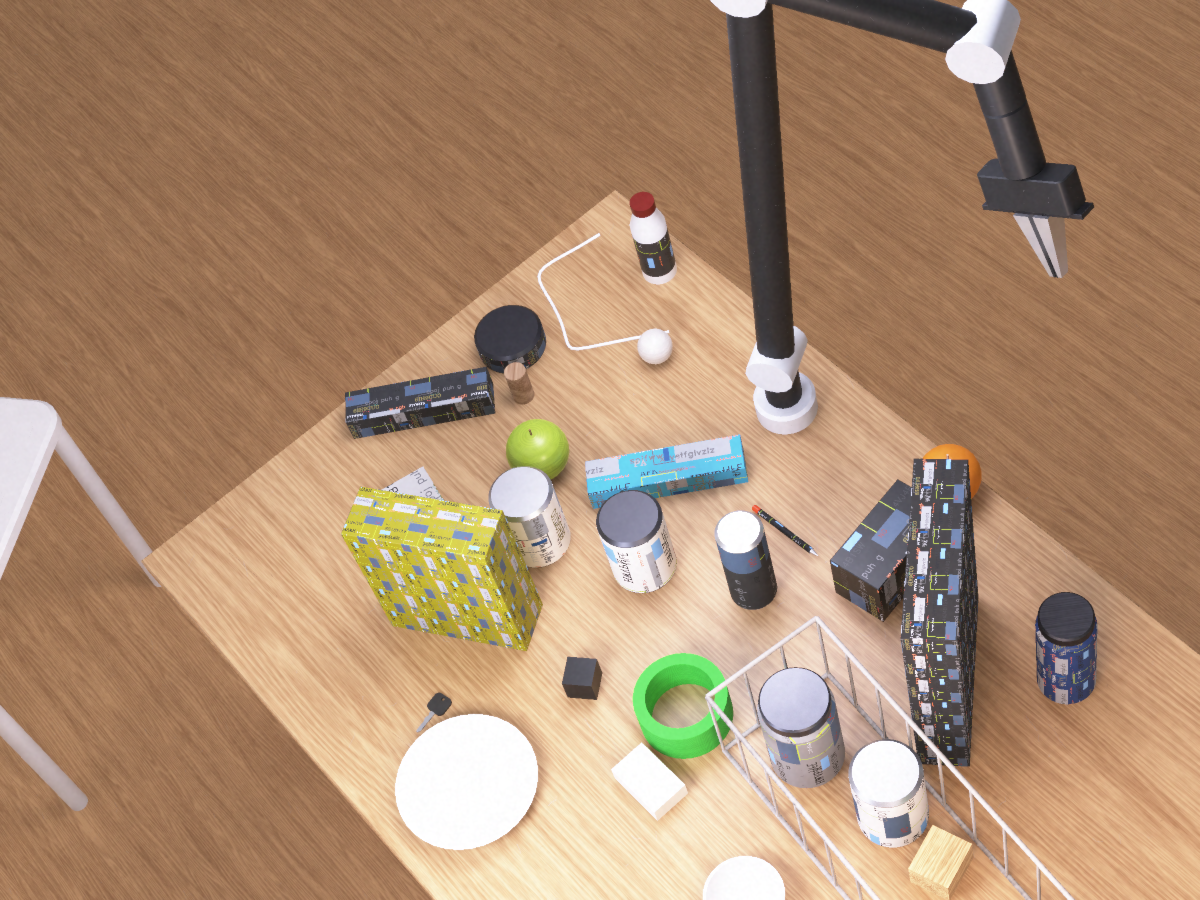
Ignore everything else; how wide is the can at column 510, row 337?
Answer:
approximately 0.3 feet
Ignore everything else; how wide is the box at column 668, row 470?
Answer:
approximately 0.2 feet
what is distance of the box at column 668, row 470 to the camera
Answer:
approximately 7.9 feet
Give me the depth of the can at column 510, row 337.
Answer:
approximately 8.4 feet
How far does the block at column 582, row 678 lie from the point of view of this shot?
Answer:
approximately 7.5 feet
